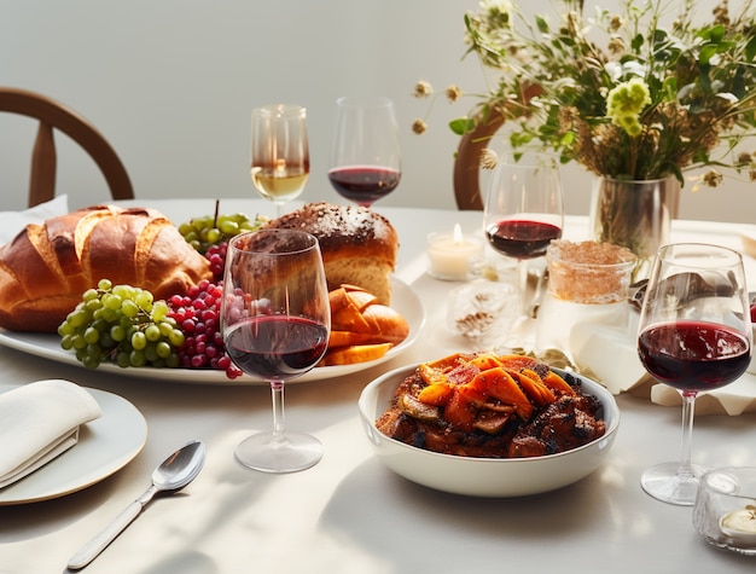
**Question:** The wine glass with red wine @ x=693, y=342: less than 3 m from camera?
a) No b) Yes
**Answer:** b) Yes

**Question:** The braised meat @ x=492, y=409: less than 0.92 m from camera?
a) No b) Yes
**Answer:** a) No

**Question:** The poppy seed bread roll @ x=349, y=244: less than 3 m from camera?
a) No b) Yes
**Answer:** b) Yes

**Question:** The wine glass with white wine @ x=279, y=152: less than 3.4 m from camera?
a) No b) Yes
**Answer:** b) Yes

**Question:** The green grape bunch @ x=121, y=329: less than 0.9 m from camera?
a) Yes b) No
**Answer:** b) No

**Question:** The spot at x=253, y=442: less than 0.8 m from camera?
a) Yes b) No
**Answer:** b) No

